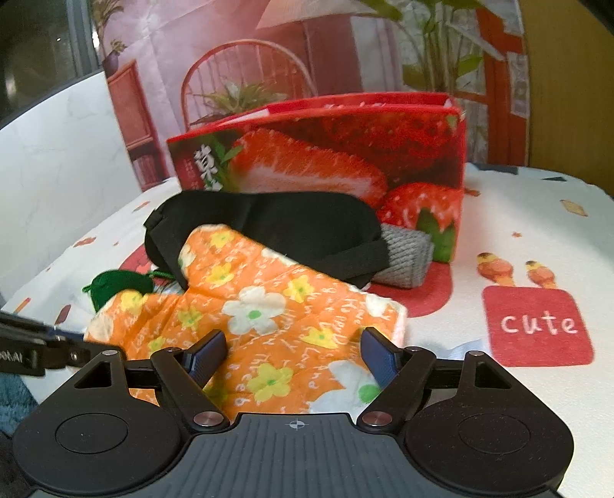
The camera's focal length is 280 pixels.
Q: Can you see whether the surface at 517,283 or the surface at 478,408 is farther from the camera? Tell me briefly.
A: The more distant is the surface at 517,283.
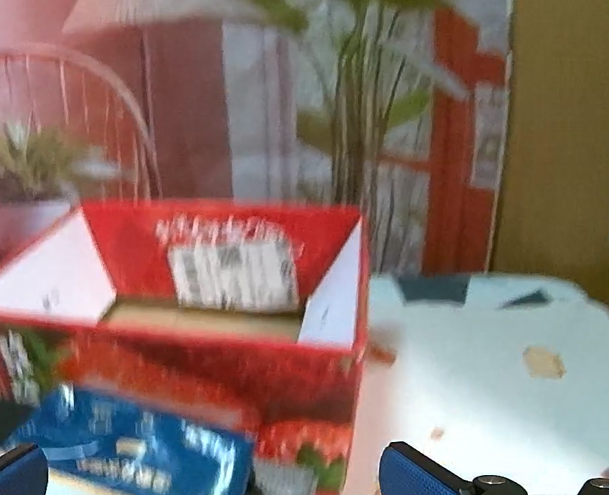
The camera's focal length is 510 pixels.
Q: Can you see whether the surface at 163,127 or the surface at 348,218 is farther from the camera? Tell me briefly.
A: The more distant is the surface at 163,127.
